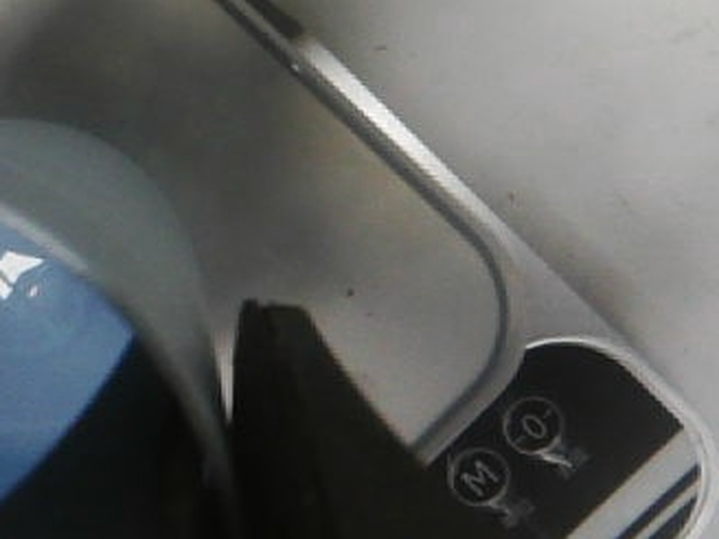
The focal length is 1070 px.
Q1. the depth at pixel (x=183, y=336)? Spell it out.
A1. Twelve centimetres.

Q2. What's the distance from my viewpoint to pixel (x=226, y=434)? Spell it out.
A2. Eleven centimetres.

Q3. Which would the camera see as farther away: pixel (x=1, y=467) or pixel (x=42, y=467)?
A3. Pixel (x=1, y=467).

Q4. Given pixel (x=60, y=307) and pixel (x=193, y=325), return the one farther from the camera.
A4. Pixel (x=60, y=307).

Q5. What's the distance to pixel (x=207, y=73) from the camera position? Spell it out.
A5. Eighteen centimetres.

